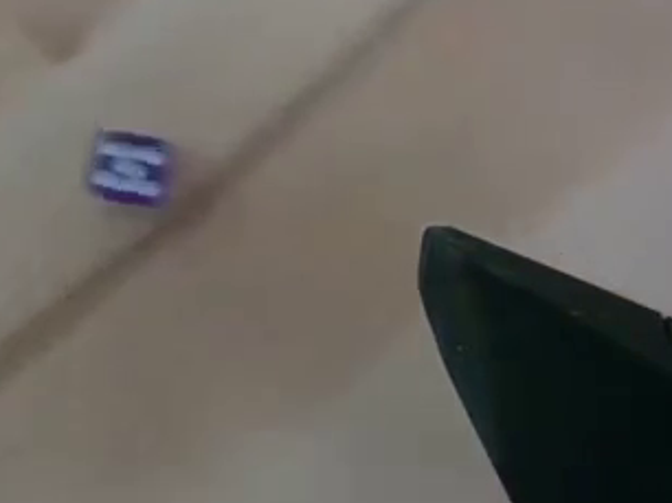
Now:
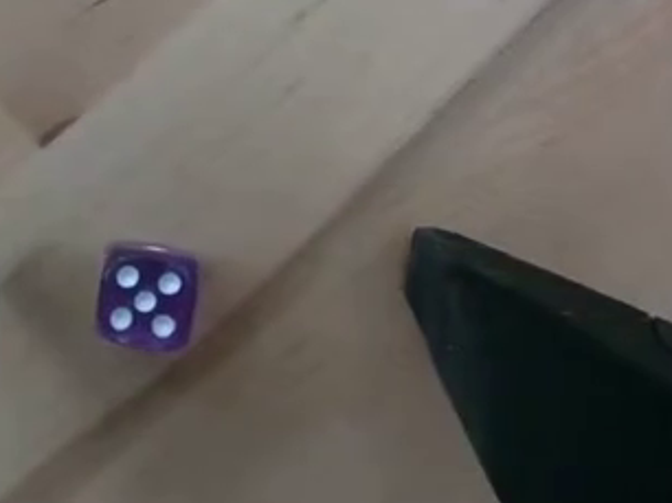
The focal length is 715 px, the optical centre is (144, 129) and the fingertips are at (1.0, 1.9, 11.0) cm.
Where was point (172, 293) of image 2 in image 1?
[156, 164]
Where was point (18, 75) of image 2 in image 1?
[38, 8]
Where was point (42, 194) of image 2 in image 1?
[55, 99]
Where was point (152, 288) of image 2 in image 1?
[139, 160]
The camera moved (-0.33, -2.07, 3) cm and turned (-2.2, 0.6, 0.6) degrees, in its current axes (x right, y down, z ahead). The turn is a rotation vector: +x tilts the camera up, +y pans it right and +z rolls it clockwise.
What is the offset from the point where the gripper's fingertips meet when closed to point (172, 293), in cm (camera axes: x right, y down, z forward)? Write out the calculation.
Match in image 1: (156, 164)
Lens distortion: small
Without the rotation = (156, 164) rotated by (2.2, -0.6, -0.6) degrees = (149, 136)
Shift in y = 136 - 293 = -157 px
Pixels from centre = 136 - 129 = 7 px
Depth = (focal length × move down - pixels from centre × move ahead) / shift = (715 × (-2.07) - 7 × 3) / (-157) = (-1480.05 - 21) / (-157) = -1501.05 / (-157) = 9.6 cm
Right of the camera = (x - centre x) × depth / focal length = (172 - 144) × 9.6 / 715 = 0.4 cm
Down from the camera = (y - centre y) × depth / focal length = (293 - 129) × 9.6 / 715 = 2.2 cm
From the fingertips = (right, down, depth) - fingertips = (0.4, 2.2, 9.6) - (1.0, 1.9, 11.0) = (-0.6, 0.3, -1.4) cm
If I closed now, would that point be between the fingertips? yes
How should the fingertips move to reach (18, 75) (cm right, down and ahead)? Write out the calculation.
Match in image 1: (38, 8)
Lens distortion: small
Without the rotation = (38, 8) rotated by (2.2, -0.6, -0.6) degrees = (28, -19)
Shift in y = -19 - 75 = -94 px
Pixels from centre = -19 - 129 = -148 px
Depth = (focal length × move down - pixels from centre × move ahead) / shift = (715 × (-2.07) - (-148) × 3) / (-94) = (-1480.05 - (-444)) / (-94) = -1036.05 / (-94) = 11.0 cm
Right of the camera = (x - centre x) × depth / focal length = (18 - 144) × 11.0 / 715 = -1.9 cm
Down from the camera = (y - centre y) × depth / focal length = (75 - 129) × 11.0 / 715 = -0.8 cm
From the fingertips = (right, down, depth) - fingertips = (-1.9, -0.8, 11.0) - (1.0, 1.9, 11.0) = (-2.9, -2.7, 0.0) cm
If I closed now, would that point be between the fingertips? no
